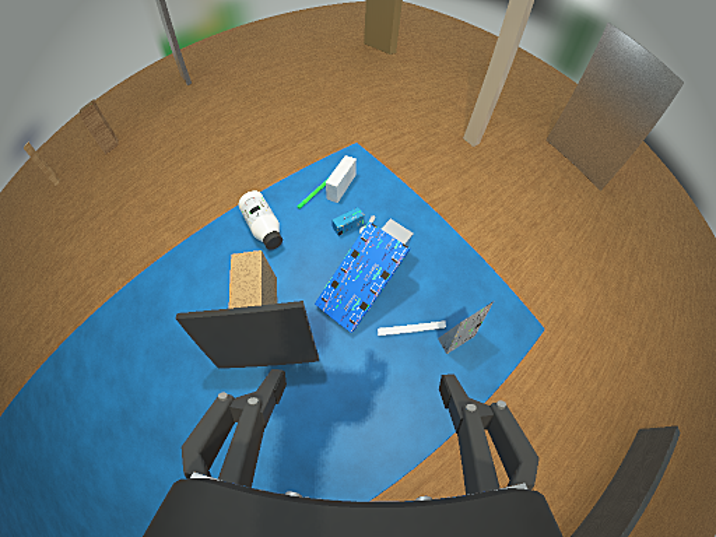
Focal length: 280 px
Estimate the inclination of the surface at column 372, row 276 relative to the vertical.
61 deg
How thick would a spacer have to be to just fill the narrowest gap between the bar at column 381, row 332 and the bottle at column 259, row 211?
8 in
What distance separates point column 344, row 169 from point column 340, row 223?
4 in
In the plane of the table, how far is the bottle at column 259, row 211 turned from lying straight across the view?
56 deg
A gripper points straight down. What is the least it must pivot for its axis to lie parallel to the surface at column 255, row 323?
19 deg
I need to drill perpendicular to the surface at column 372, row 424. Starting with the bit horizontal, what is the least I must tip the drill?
90 deg
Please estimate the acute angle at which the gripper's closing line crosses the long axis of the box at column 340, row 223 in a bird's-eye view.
35 deg
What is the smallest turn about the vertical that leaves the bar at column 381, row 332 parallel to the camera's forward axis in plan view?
81 deg
